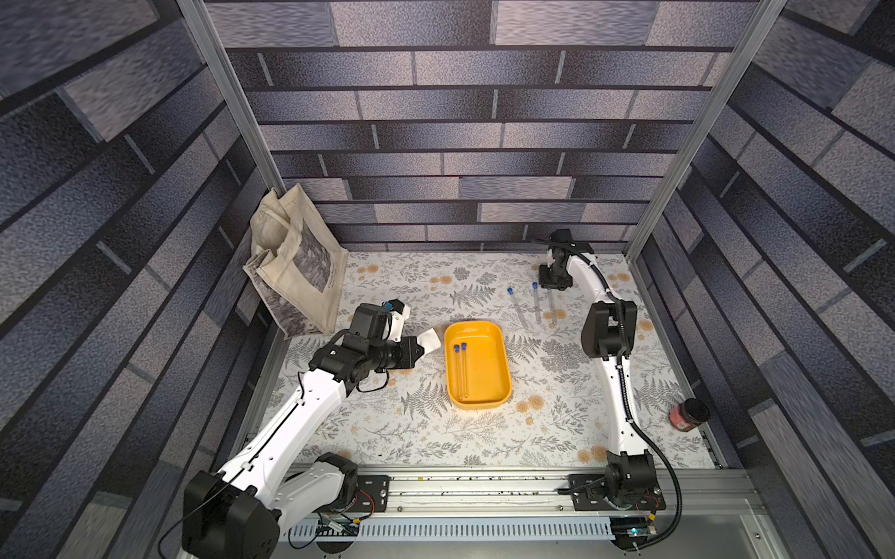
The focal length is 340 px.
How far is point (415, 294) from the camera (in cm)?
112.3
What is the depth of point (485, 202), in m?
1.121
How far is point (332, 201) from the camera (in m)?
1.105
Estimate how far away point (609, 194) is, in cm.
109.7
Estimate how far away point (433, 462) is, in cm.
79.8
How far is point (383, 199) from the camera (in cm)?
110.2
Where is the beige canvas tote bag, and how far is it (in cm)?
(296, 265), 91.9 cm
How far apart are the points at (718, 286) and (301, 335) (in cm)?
114.7
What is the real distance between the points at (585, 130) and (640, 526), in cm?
97.0
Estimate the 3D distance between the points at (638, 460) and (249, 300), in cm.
100.8
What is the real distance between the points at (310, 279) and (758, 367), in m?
1.131
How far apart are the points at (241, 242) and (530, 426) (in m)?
0.891
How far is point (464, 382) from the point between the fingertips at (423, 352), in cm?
18.9
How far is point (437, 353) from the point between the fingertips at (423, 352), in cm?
19.0
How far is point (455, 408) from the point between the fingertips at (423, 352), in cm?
19.8
